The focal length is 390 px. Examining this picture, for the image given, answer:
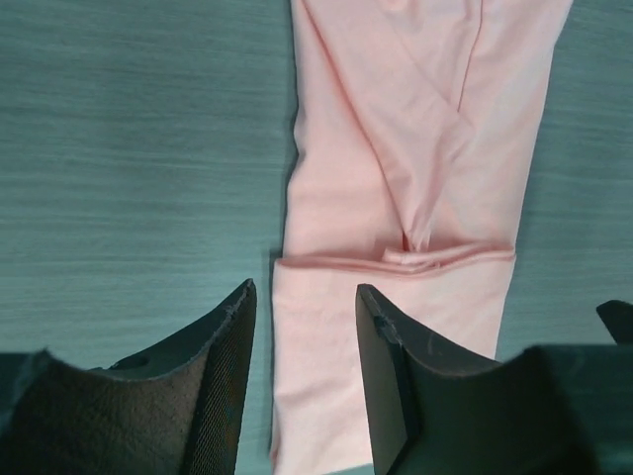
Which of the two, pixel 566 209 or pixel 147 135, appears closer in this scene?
pixel 147 135

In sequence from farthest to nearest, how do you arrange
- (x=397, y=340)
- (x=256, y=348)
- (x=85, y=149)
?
(x=256, y=348) → (x=85, y=149) → (x=397, y=340)

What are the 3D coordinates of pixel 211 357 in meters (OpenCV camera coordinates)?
(-0.021, 0.024, 0.077)

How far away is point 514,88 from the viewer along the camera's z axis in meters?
0.304

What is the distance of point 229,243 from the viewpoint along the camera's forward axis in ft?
0.905

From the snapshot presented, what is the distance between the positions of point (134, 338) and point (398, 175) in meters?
0.225

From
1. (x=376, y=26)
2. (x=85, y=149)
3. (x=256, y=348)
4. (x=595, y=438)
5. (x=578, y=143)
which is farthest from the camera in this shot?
(x=578, y=143)

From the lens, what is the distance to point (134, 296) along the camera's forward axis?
10.49 inches

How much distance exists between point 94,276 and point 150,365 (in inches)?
8.72

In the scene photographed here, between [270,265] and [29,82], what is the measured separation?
184 mm

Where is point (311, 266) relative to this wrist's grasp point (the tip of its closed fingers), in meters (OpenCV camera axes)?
(-0.001, 0.002, 0.143)

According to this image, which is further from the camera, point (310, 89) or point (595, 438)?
point (310, 89)

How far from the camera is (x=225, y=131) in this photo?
0.846 ft

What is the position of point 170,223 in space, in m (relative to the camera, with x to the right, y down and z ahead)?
(-0.099, -0.011, 0.262)

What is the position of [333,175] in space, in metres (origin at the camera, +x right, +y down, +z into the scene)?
(0.012, -0.047, 0.284)

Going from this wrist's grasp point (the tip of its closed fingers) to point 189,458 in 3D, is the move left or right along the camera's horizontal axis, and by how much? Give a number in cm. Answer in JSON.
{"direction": "left", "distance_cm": 2.0}

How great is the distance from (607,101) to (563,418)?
40.8 centimetres

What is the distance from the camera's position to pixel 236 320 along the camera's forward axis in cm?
10.3

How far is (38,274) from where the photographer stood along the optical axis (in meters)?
0.247

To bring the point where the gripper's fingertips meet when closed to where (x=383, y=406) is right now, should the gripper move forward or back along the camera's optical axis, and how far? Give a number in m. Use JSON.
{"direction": "back", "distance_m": 0.058}

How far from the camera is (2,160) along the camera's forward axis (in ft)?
0.748

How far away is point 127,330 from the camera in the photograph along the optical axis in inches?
10.65

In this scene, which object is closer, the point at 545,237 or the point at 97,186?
the point at 97,186

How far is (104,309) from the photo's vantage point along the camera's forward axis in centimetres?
26.3

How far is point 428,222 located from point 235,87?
0.172 metres

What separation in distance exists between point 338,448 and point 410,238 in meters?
0.193

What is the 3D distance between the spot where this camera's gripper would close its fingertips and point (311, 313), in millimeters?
159
